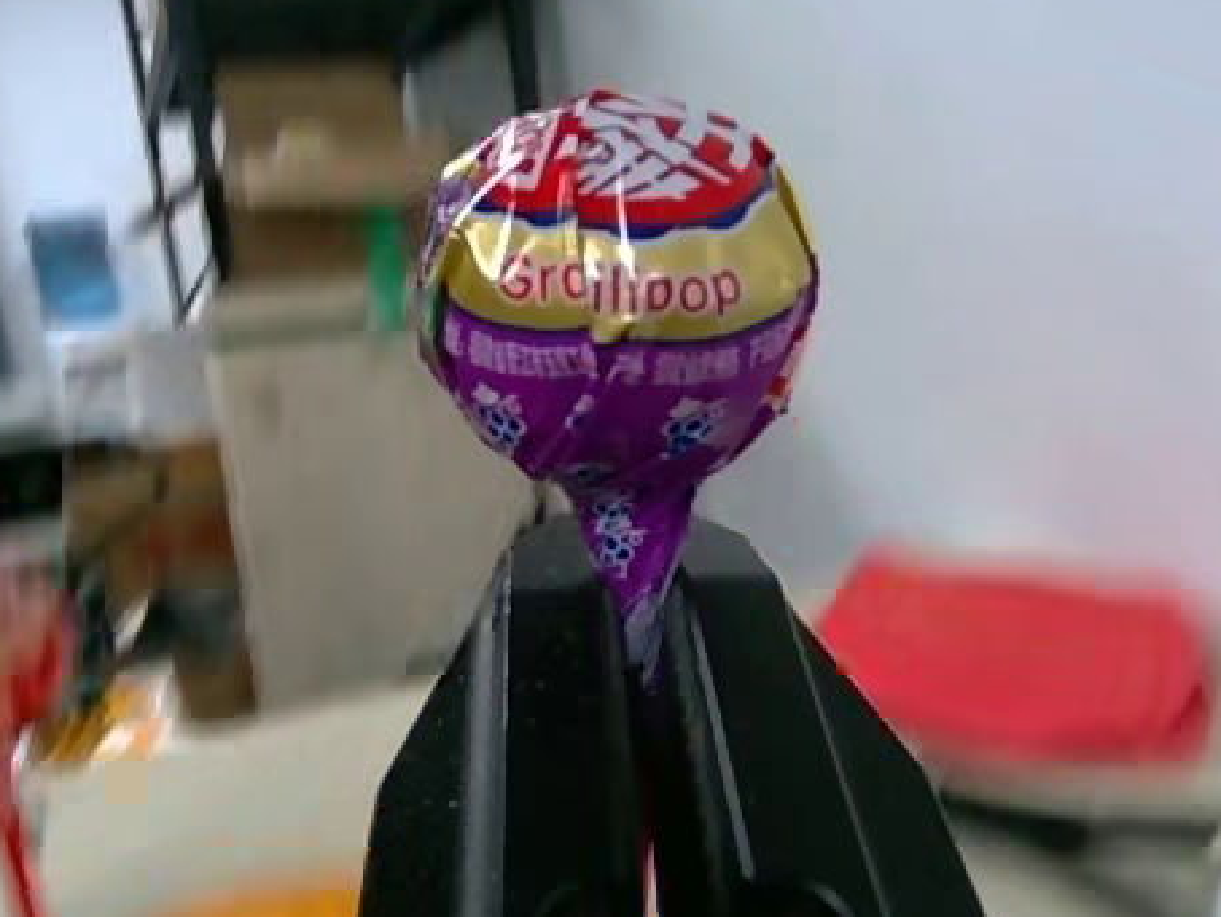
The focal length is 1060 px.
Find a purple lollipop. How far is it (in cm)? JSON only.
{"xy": [619, 286], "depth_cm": 7.5}
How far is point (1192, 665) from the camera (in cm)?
59.5
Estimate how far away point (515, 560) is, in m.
0.081
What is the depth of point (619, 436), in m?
0.077
